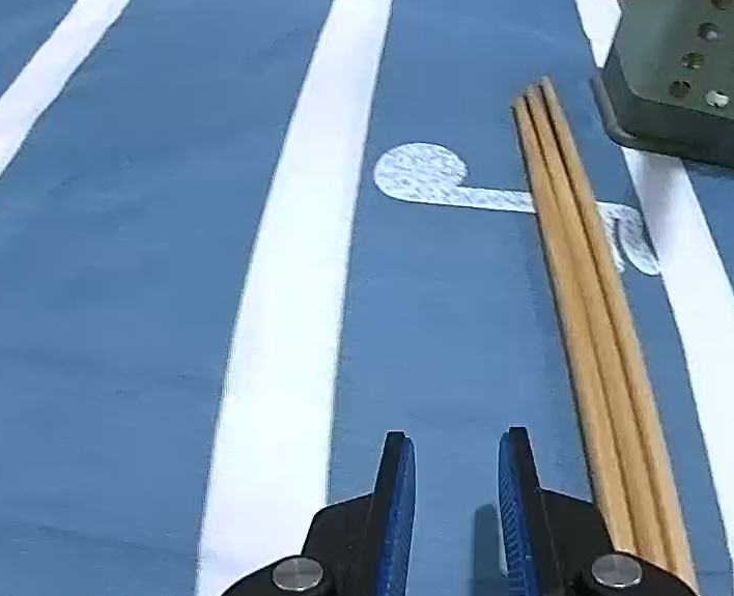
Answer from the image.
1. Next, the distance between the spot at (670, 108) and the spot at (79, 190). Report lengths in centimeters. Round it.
Approximately 22 cm
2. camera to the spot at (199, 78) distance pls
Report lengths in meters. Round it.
Approximately 0.24 m
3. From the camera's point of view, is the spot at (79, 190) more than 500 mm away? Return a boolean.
False
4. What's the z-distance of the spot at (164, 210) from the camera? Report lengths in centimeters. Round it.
Approximately 20 cm
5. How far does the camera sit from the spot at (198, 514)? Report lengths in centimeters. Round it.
Approximately 14 cm
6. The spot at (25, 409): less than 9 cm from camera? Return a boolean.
False
